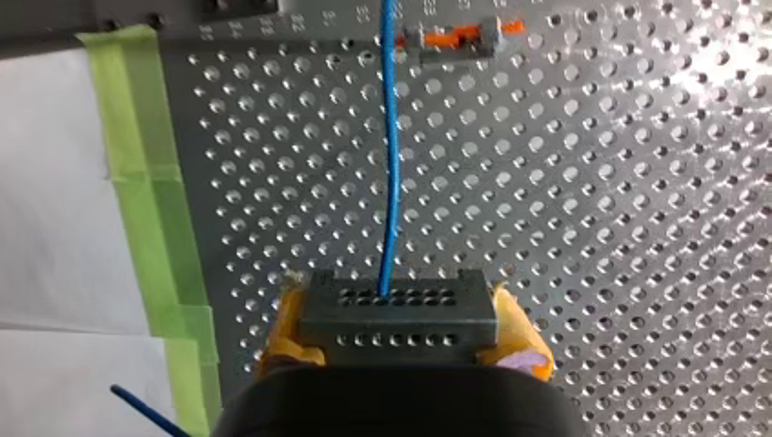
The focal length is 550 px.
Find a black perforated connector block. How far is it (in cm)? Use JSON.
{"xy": [426, 325], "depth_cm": 11.5}
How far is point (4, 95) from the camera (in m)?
0.38
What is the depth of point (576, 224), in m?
0.34
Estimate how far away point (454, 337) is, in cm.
11.7
